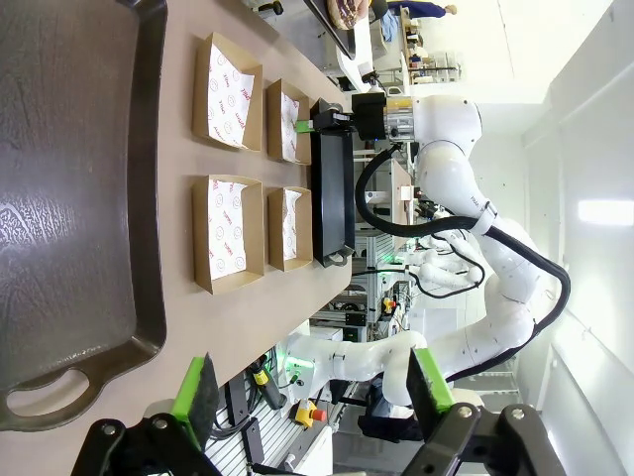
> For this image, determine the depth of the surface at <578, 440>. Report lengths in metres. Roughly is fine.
2.15 metres.
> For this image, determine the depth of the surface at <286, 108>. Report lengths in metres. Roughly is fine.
0.66 metres.
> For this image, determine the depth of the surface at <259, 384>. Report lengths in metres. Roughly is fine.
0.81 metres.
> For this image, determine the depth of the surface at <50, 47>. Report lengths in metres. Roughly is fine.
0.21 metres.
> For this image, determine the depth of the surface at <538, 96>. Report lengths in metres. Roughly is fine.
3.32 metres.
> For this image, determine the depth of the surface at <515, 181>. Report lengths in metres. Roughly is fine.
3.94 metres.
